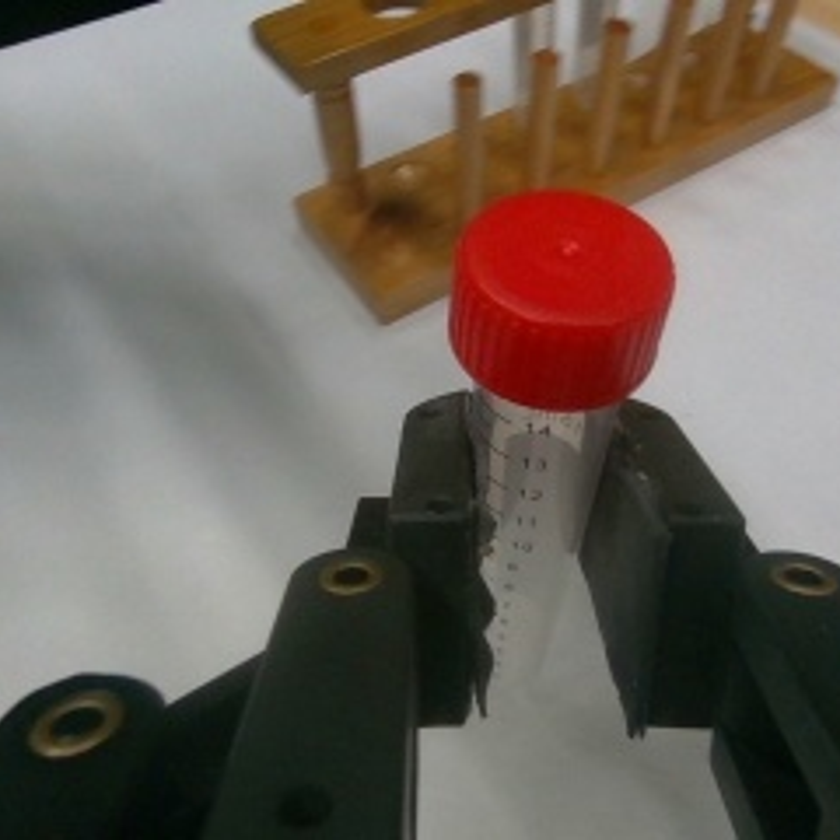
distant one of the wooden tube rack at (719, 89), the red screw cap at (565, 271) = The wooden tube rack
